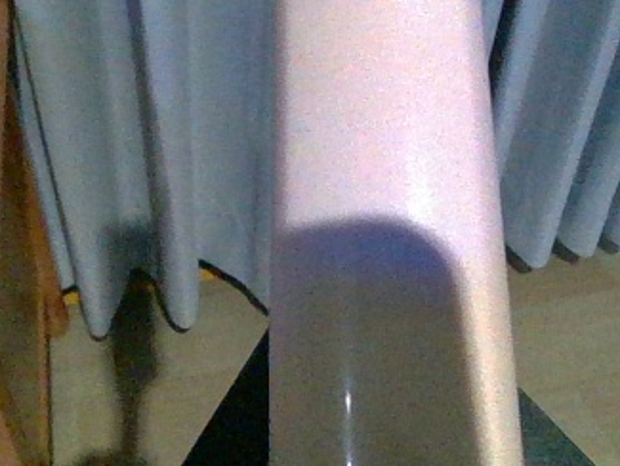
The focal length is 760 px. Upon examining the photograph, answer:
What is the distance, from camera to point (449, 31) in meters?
0.081

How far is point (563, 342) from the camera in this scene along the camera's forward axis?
1.010 m

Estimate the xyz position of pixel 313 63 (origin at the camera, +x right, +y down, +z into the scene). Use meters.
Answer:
(0.000, -0.018, 0.081)

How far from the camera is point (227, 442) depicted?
0.264 ft

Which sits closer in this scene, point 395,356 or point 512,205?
point 395,356

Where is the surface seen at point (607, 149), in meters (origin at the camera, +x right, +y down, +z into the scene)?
(0.395, -0.111, 1.008)

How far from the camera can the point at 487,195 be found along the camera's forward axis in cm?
7.9

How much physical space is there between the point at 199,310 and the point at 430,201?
3.196 ft

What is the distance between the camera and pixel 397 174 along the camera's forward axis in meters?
0.075

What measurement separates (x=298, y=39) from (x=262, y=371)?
0.126ft

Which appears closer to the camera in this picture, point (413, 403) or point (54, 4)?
point (413, 403)

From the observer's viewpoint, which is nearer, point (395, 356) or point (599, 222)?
point (395, 356)

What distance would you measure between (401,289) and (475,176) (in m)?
0.015

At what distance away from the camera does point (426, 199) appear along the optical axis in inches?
2.95

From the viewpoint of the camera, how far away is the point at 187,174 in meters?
0.839

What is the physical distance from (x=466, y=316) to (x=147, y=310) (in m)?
0.985

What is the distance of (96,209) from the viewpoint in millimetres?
858
